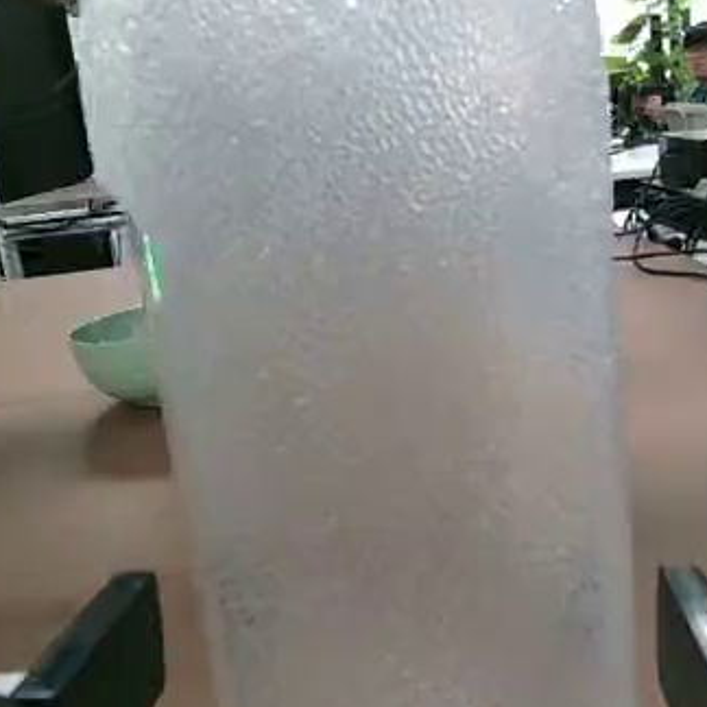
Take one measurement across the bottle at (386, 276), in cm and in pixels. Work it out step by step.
Actual span ≈ 7.5 cm
Edges: (154, 350), (610, 206)
Span in pixels = √((610 - 154)² + (350 - 206)²) = 478 px
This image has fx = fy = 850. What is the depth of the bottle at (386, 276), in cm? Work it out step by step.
Depth = focal length × actual span / span in pixels = 850 × 7.5 / 478 = 13.3 cm
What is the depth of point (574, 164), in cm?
12.9
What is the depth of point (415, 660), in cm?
13.4
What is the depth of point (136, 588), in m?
0.133
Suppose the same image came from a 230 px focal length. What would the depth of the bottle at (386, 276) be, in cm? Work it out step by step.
Depth = focal length × actual span / span in pixels = 230 × 7.5 / 478 = 3.6 cm
